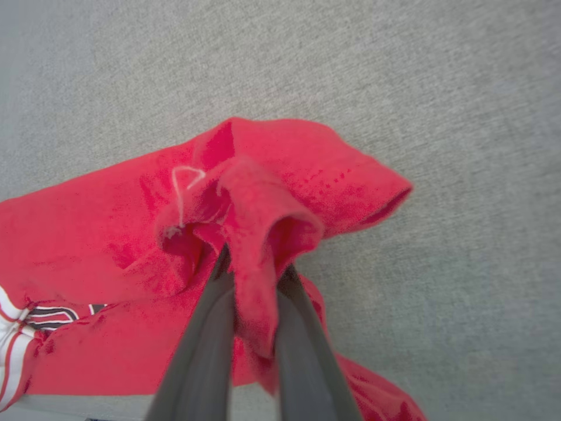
Measured from the camera, the spot at pixel column 512, row 407 is twelve centimetres away.
The spot at pixel column 19, row 97 sits twenty-two centimetres from the camera.
The front-to-back separation from the spot at pixel column 560, row 217 back to the spot at pixel column 24, row 404 is ten centimetres.
